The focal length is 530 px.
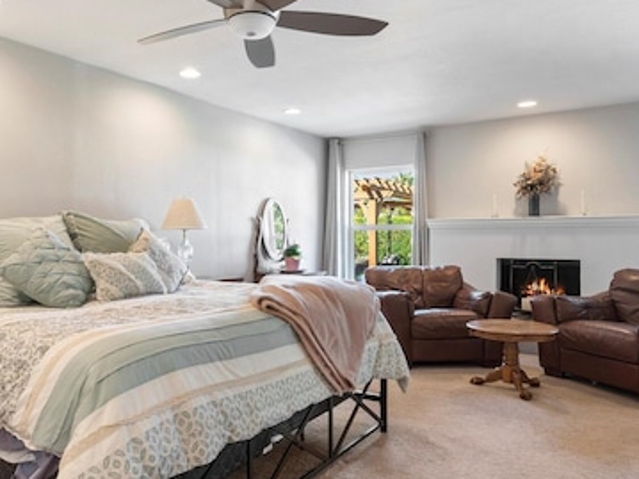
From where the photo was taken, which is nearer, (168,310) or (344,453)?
(168,310)

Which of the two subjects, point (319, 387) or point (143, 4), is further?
point (143, 4)

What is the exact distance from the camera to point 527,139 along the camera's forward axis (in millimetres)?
6593

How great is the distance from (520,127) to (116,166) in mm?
4693

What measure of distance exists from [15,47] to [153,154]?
58.1 inches

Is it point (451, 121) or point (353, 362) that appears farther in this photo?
point (451, 121)

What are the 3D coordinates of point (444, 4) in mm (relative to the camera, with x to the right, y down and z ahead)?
(726, -1421, 3365)

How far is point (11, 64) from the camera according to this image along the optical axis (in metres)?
3.47

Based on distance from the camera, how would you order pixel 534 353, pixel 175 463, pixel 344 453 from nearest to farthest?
pixel 175 463 < pixel 344 453 < pixel 534 353

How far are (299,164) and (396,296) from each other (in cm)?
273

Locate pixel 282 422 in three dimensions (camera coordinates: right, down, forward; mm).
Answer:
(-175, 805, 2326)

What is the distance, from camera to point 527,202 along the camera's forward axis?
21.6 ft

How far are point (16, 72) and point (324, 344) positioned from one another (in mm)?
2939

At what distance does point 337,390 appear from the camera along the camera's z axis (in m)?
2.55

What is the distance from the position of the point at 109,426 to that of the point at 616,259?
19.2 feet

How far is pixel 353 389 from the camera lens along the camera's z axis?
8.69 feet

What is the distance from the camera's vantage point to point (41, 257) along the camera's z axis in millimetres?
2585

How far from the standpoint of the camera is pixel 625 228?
5967 millimetres

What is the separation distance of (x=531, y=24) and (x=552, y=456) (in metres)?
2.67

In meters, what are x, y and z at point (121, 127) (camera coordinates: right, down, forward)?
(-1.71, -0.97, 4.36)

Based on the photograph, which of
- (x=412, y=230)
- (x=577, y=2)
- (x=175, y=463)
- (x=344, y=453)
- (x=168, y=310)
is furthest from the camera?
(x=412, y=230)

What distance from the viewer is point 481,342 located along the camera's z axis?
16.5ft

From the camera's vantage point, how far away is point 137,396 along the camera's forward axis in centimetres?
153
